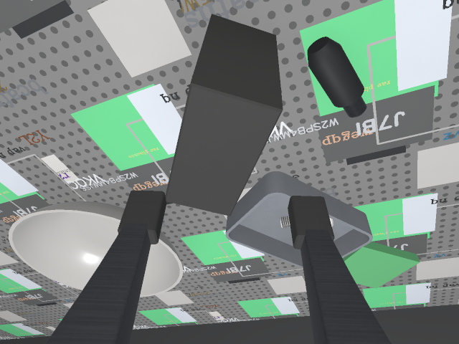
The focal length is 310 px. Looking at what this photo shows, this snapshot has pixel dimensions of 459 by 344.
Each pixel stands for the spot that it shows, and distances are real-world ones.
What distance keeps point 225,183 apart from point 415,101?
0.130 metres

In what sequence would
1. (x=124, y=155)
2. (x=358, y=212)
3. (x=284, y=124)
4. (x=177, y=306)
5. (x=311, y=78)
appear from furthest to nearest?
(x=177, y=306), (x=358, y=212), (x=124, y=155), (x=284, y=124), (x=311, y=78)

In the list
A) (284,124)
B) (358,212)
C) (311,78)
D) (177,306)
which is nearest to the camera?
(311,78)

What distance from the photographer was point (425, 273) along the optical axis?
33.0 cm

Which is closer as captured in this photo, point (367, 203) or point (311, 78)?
point (311, 78)

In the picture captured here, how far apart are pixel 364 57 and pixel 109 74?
0.148 meters

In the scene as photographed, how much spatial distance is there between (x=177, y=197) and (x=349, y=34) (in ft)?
0.403

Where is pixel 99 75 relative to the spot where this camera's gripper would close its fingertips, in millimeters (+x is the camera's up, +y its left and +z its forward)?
(68, 79, 89)

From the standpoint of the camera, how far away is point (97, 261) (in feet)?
1.102

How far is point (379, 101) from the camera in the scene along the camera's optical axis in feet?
0.623

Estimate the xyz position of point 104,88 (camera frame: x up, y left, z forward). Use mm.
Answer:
(52, 79, 197)

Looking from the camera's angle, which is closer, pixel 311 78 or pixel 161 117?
pixel 311 78

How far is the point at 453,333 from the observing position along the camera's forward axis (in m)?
0.473

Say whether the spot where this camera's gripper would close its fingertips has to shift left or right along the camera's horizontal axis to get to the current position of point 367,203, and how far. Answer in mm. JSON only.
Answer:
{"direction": "right", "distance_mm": 114}

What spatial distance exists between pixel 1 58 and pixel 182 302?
351 mm

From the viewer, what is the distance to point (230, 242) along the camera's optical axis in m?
0.314

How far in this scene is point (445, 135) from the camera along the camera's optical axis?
0.205 metres

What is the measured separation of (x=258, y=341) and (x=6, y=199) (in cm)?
47.7

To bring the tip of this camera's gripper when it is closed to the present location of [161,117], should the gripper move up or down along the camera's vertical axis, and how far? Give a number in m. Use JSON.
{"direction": "up", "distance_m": 0.045}

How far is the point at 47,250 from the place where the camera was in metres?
0.307

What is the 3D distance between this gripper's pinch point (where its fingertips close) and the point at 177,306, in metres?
0.388

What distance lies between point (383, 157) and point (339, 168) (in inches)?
1.19

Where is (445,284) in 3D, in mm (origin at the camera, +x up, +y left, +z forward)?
(-123, -236, 343)

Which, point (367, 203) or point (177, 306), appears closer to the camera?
point (367, 203)

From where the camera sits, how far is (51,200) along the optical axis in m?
0.284

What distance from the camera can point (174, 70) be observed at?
18.5 centimetres

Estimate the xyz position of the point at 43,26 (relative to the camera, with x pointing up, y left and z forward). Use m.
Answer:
(0.080, 0.102, 0.171)
